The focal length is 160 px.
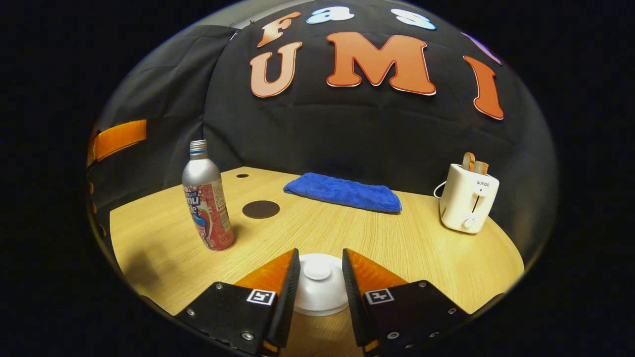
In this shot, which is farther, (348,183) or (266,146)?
(266,146)

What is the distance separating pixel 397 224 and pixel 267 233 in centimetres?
29.9

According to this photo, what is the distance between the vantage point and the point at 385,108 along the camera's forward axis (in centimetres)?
44.5

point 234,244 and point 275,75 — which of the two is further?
point 275,75

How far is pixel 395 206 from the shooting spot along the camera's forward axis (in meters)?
0.398

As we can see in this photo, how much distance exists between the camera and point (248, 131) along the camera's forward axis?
737mm

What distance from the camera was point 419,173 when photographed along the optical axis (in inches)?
19.05

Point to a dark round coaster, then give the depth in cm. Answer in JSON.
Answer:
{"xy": [260, 209], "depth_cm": 39.5}

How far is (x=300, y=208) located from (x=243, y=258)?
8.76 inches

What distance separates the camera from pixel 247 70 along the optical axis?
0.586 meters

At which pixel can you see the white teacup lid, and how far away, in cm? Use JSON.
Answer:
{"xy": [319, 293], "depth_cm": 9.4}

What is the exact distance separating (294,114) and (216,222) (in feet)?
1.826

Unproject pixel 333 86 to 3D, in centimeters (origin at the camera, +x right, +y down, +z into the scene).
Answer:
(5.4, -39.9, 48.3)

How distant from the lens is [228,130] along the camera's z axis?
0.785 metres

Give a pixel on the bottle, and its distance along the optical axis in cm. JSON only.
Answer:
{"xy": [208, 198], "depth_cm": 18.3}

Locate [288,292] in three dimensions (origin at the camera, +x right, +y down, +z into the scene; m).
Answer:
(-0.018, 0.075, 0.073)

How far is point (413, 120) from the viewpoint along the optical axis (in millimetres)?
417

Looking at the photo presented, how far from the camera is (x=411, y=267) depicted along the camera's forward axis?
200 millimetres

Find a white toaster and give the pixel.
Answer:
[468, 198]

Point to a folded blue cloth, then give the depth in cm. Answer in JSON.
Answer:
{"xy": [345, 192], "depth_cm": 49.2}

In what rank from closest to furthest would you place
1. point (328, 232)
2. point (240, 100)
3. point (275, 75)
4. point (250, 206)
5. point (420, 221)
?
point (328, 232)
point (420, 221)
point (250, 206)
point (275, 75)
point (240, 100)

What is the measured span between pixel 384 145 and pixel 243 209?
0.498 metres
